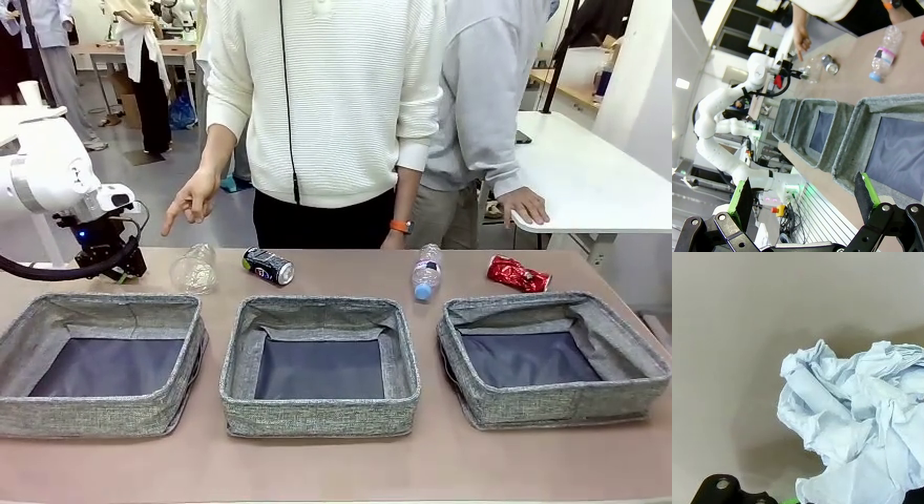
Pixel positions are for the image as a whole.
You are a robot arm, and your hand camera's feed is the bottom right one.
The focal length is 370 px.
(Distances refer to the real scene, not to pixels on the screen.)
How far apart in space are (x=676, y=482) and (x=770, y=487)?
0.042 metres

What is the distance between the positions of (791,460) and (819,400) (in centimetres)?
3.9

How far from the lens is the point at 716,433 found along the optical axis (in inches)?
5.50

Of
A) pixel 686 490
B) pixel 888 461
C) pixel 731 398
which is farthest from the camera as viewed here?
pixel 686 490

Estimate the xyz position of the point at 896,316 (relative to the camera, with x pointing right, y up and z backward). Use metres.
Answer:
(0.031, 0.020, -0.114)

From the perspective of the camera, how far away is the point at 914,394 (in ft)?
0.353

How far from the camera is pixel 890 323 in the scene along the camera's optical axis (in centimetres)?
11.5

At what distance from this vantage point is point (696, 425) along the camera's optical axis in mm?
139

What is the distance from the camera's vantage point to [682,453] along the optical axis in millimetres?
146

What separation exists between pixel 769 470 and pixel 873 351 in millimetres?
67

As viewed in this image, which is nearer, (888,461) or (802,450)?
(888,461)

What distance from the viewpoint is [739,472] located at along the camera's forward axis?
14.8 cm

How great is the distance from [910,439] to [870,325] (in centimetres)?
3.8

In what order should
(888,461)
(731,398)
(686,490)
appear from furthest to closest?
(686,490) > (731,398) > (888,461)

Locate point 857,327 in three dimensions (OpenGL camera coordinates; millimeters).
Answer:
(19, 16, -117)

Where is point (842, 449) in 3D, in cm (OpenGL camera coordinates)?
(1.2, -2.1, -10.6)

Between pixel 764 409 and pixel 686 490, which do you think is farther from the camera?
pixel 686 490

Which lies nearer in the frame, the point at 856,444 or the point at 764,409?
the point at 856,444

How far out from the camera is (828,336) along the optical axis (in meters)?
0.119

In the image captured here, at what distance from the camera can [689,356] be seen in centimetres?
12.7

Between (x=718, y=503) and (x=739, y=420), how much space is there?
0.119 feet

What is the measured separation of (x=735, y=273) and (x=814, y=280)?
0.025 m

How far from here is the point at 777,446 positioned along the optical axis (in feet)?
0.459
